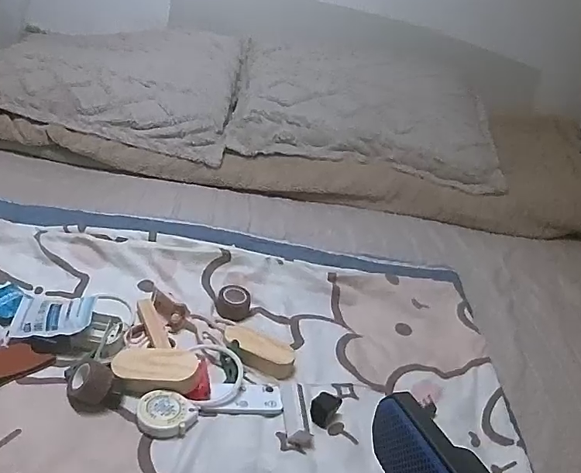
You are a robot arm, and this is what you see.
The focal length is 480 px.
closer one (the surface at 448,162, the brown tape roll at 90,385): brown tape roll at 90,385
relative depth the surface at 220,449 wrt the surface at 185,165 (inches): -22.0
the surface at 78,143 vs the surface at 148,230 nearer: surface at 148,230
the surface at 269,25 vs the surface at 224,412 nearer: surface at 224,412
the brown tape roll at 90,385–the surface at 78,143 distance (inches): 26.2
